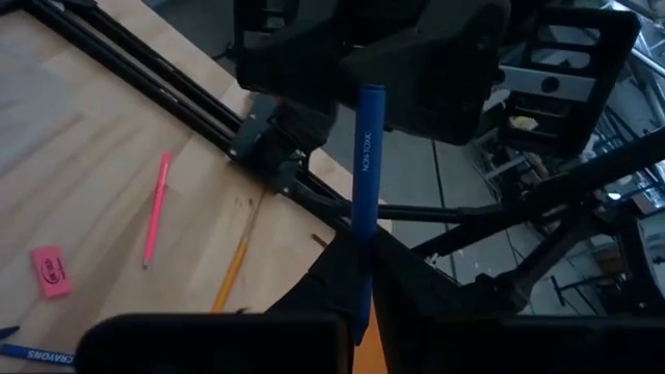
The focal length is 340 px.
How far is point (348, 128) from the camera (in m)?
3.020
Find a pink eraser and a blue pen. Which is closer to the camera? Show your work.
Pink eraser: at (51, 271), depth ≈ 31.1 cm
Blue pen: at (363, 197), depth ≈ 9.7 cm
Comparison: 9.7 < 31.1
Answer: blue pen
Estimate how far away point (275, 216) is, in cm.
55.8
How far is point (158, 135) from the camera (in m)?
0.472
